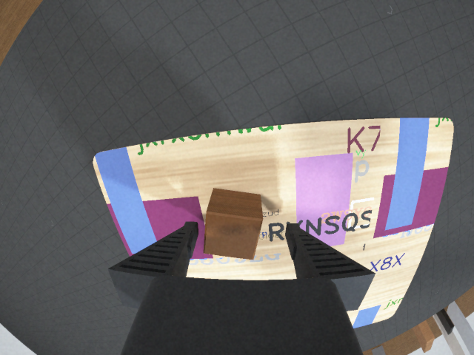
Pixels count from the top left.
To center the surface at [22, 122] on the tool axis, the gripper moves 0.211 meters to the left and 0.087 meters up.
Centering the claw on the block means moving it 0.006 meters to the left and 0.014 meters up.
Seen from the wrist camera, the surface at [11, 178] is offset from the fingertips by 0.264 meters to the left.
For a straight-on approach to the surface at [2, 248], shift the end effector 0.398 meters to the left and 0.103 meters down.
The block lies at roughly 0.140 meters from the camera.
